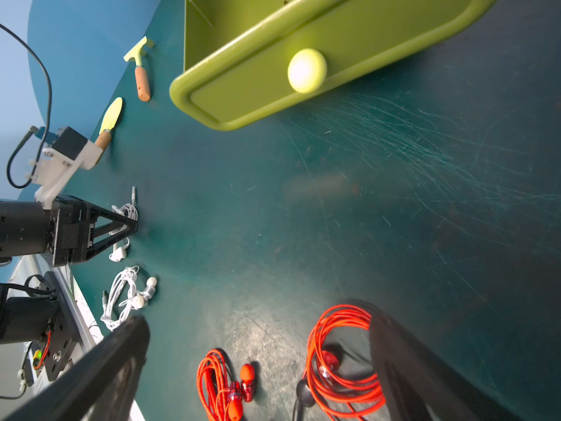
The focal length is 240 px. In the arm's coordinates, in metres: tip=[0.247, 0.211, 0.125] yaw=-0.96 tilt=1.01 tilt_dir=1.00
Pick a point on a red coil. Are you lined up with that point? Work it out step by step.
Red coil: at (313, 349)
Spot straight below the gripper: (325, 328)
Offset right in the image: about -0.011 m
Offset up in the image: about -0.013 m
Image right, in the arm's axes = (cos(yaw), sin(yaw)) = (cos(-0.96), sin(-0.96)) = (0.574, -0.819)
Image up, in the arm's axes = (-sin(yaw), cos(yaw)) = (0.819, 0.574)
Move = offset right * image right + offset up * image up = -0.011 * (0.574, -0.819) + (-0.013) * (0.819, 0.574) = (-0.017, 0.002) m
Goal = tip + move = (0.247, 0.211) + (-0.017, 0.002) = (0.230, 0.213) m
Distance to move = sqrt((-0.017)^2 + 0.002^2) = 0.017 m
Lined up (within 0.02 m)? 0.017 < 0.02, so yes
